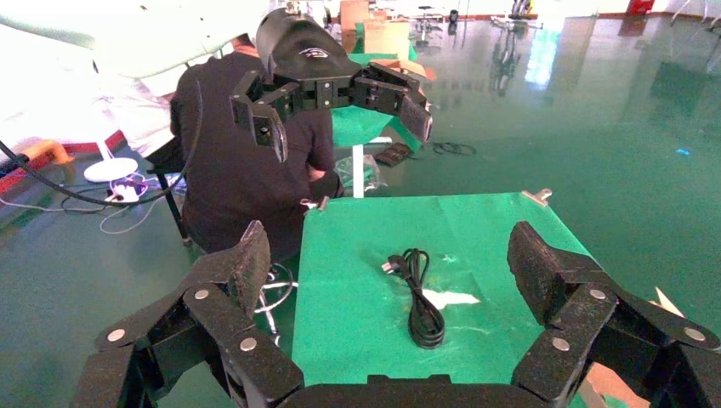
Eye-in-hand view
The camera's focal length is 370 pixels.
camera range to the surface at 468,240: 81 centimetres.
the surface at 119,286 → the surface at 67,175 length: 129 centimetres.
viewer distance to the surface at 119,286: 171 centimetres.
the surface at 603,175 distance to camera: 207 centimetres.
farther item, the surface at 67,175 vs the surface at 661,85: The surface at 661,85.
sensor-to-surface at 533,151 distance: 231 centimetres.
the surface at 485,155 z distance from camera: 228 centimetres.
